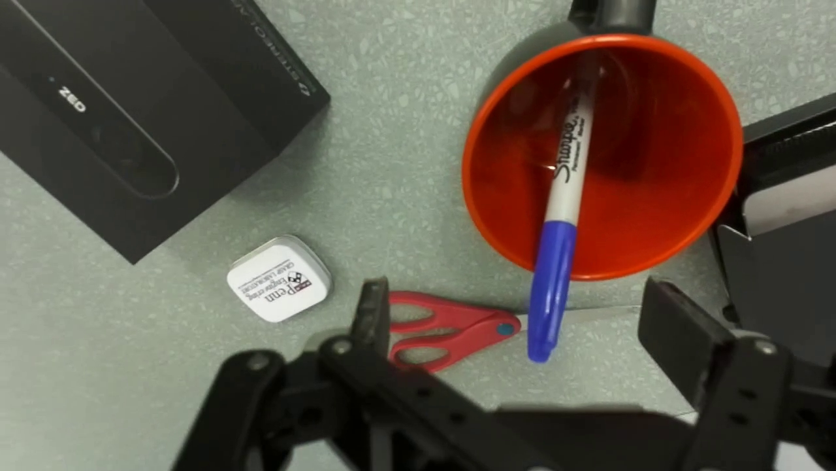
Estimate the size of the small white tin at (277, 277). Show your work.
Physical size ≈ 5.2 cm
Opposite edges: (259, 246), (299, 313)
Apparent size = √((299 − 259)² + (313 − 246)²) = 78 px
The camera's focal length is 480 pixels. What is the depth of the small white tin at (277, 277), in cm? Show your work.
Depth = focal length × physical size ÷ apparent size = 480 × 5.2 ÷ 78 = 32.0 cm
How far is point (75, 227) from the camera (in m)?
0.32
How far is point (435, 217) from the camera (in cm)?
28.1
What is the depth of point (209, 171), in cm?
19.2
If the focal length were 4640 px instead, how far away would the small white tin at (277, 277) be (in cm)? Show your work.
Depth = focal length × physical size ÷ apparent size = 4640 × 5.2 ÷ 78 = 309.3 cm
